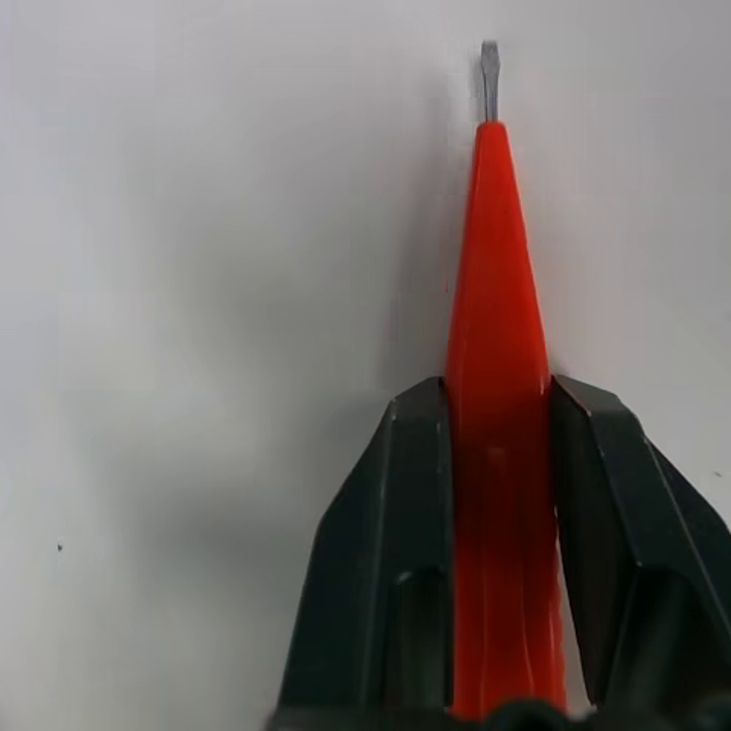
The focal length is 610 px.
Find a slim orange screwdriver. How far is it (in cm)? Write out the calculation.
Position in the image: (498, 381)
Edges: (443, 381), (548, 379)
Apparent span = sqrt((548 - 443)^2 + (381 - 379)^2) = 105 px
Physical span: about 1.6 cm
Depth = focal length * physical span / apparent span = 610 * 1.6 / 105 = 9.3 cm
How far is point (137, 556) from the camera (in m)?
0.104
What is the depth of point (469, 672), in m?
0.084
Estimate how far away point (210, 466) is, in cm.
10.5
